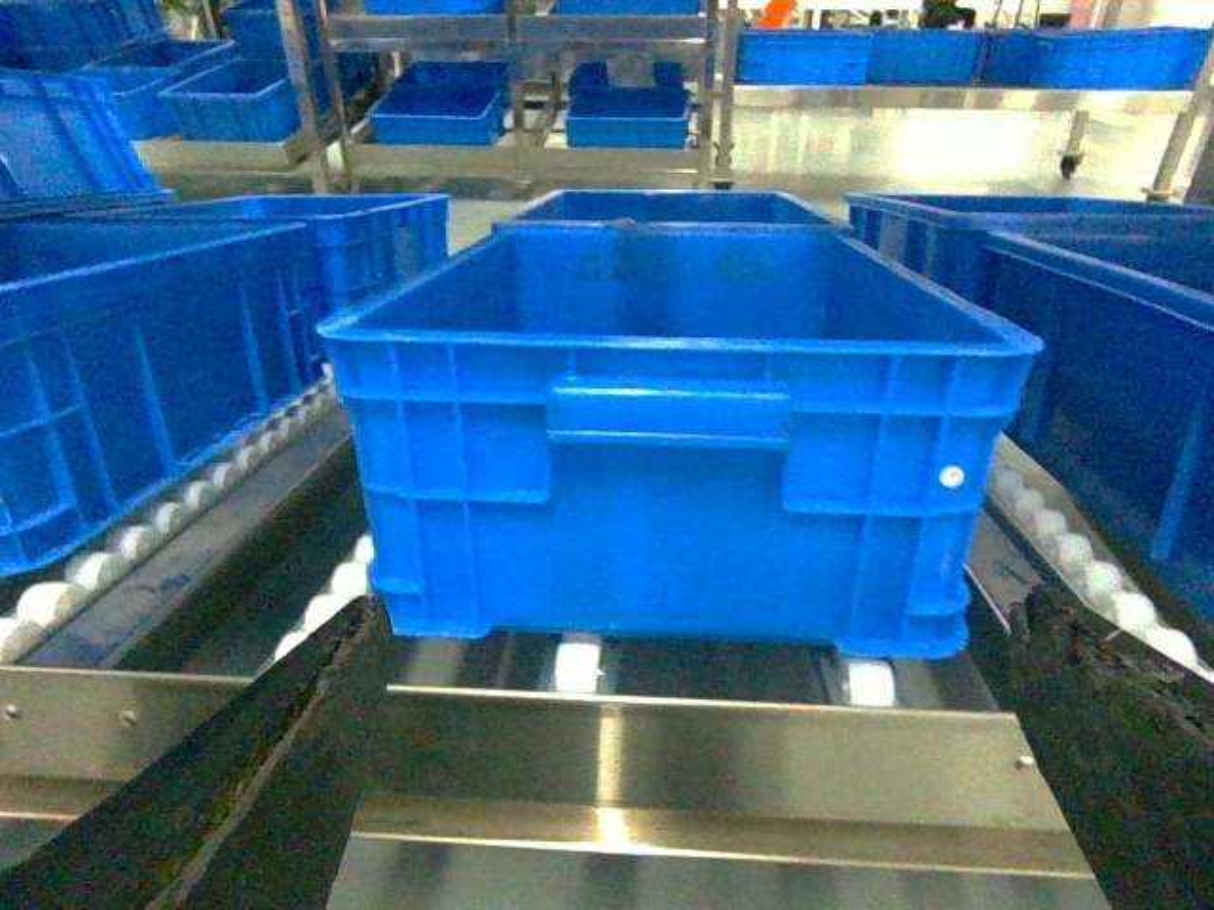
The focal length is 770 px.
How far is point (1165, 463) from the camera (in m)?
0.46
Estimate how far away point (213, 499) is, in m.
0.58
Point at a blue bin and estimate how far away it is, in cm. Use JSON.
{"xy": [934, 236], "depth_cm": 78.7}
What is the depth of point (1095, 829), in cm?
8.7
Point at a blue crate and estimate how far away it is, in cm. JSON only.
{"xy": [651, 431], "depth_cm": 32.0}
